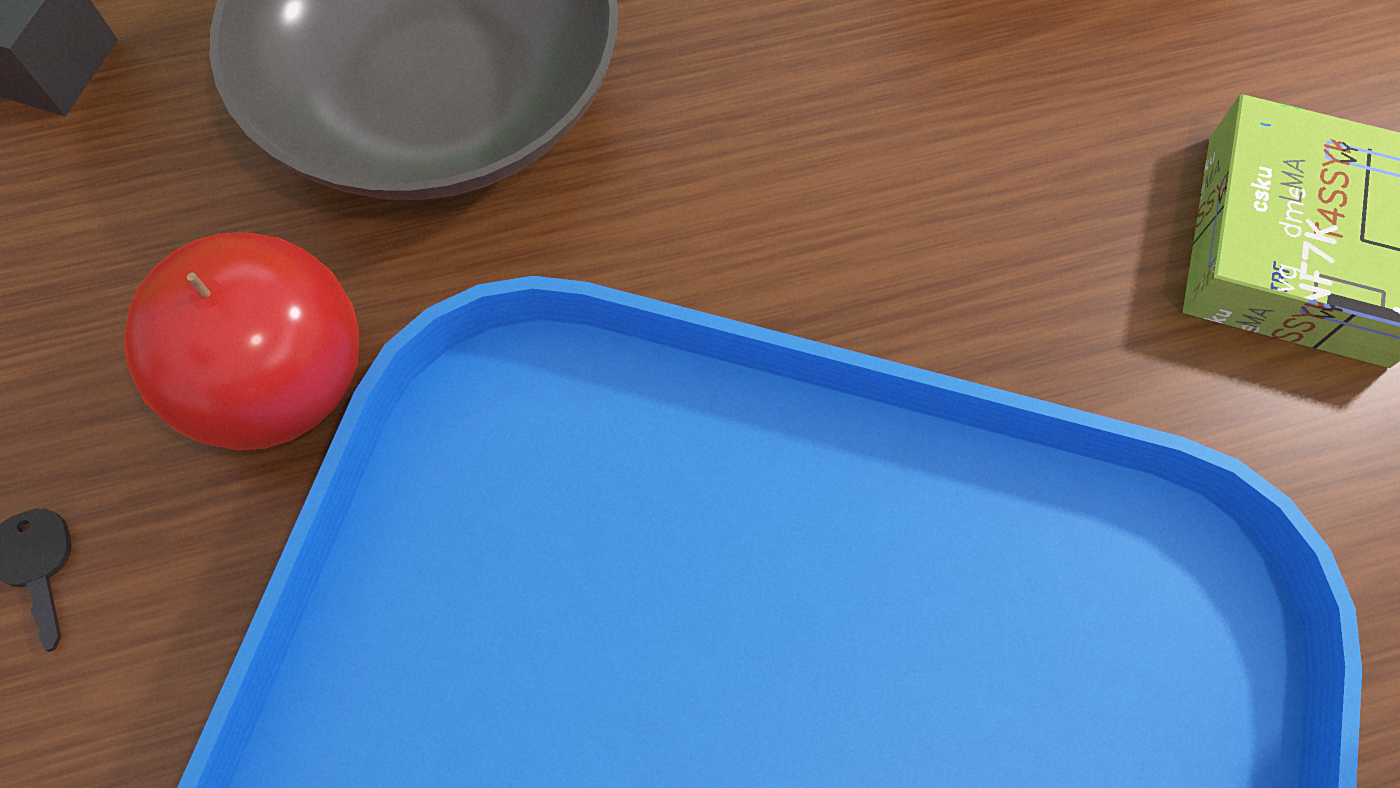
Operator: Find which of the key located at (36, 563) and the bowl located at (409, 86) lies farther from the camera.
Robot: The more distant is the bowl.
Operator: How far from the camera would you say the spot at pixel (1346, 712) is? No need to be exact.
Robot: I'd estimate 31 centimetres.
Operator: Find the depth of the spot at pixel (311, 733). No need to be exact.
Robot: I'd say 33 centimetres.
